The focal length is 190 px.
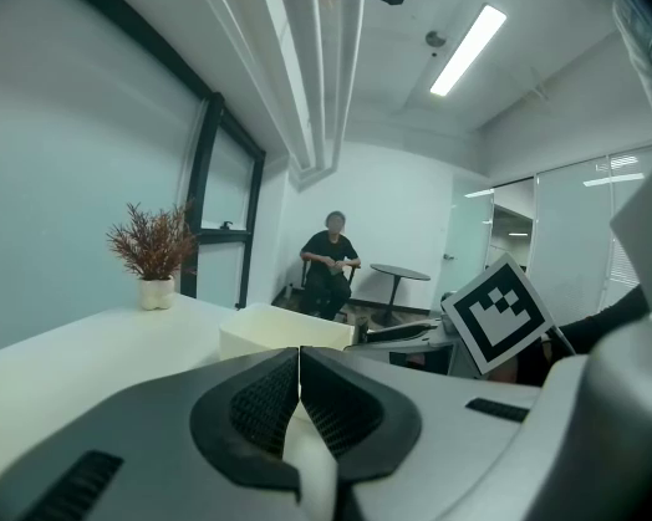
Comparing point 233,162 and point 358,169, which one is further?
point 358,169

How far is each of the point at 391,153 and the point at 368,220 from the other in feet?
3.803

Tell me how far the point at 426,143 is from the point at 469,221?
1.482 meters

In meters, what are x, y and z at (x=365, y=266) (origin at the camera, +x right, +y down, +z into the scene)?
(0.608, 0.098, 2.918)

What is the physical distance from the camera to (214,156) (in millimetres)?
1051

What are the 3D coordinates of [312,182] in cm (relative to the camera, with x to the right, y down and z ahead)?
(-18.5, -122.3, 278.3)

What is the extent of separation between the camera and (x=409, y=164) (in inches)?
107.24

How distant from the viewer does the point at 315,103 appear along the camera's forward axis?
1195mm

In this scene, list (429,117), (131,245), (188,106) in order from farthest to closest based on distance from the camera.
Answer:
(429,117) > (188,106) > (131,245)

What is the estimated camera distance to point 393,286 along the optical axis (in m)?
2.581

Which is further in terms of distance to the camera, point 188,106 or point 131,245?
point 188,106

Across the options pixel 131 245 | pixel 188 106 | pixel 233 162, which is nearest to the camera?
pixel 131 245

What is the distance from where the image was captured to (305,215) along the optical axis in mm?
2843

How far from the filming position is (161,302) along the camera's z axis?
365mm

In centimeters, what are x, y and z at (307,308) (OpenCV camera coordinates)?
(-20.0, 55.8, 211.2)

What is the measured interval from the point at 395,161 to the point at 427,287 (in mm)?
2092

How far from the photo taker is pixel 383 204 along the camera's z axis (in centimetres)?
280.2

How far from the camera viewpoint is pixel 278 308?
336mm

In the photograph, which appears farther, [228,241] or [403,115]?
[403,115]

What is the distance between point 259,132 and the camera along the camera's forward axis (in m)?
1.309

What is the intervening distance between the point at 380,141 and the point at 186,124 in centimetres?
280.6

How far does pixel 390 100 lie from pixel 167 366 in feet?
12.130

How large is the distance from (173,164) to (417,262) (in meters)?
3.179
